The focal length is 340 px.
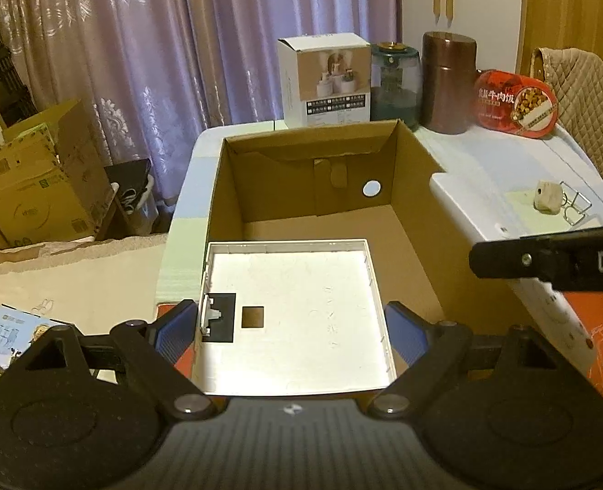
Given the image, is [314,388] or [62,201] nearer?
[314,388]

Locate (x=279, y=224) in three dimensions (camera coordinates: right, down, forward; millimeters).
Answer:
(-28, -26, 446)

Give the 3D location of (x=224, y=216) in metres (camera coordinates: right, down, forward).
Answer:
(-0.075, -0.028, 0.326)

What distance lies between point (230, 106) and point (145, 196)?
55.6cm

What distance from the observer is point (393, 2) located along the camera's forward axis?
1.137m

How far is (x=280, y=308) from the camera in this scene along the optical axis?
15.8cm

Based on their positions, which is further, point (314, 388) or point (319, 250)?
point (319, 250)

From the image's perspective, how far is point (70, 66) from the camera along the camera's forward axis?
113.8 cm

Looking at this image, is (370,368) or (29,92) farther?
(29,92)

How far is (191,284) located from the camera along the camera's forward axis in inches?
15.21

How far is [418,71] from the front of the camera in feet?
1.778

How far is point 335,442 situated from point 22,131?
1335 mm

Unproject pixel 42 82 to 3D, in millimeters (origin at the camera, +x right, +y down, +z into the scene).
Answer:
(-1269, -769, 1162)

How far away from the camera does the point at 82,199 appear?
35.27 inches

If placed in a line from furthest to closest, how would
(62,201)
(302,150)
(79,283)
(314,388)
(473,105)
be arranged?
(62,201)
(79,283)
(473,105)
(302,150)
(314,388)

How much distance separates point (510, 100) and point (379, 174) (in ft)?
1.385

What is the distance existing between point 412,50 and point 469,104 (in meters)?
0.159

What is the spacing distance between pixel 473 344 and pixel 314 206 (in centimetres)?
36.4

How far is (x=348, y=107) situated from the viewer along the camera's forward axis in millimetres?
551

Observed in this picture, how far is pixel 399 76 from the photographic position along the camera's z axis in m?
0.529

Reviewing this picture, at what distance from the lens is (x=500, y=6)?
1.930 feet

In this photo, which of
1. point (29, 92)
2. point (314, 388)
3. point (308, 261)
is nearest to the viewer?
point (314, 388)

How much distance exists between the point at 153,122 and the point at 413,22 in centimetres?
124.3
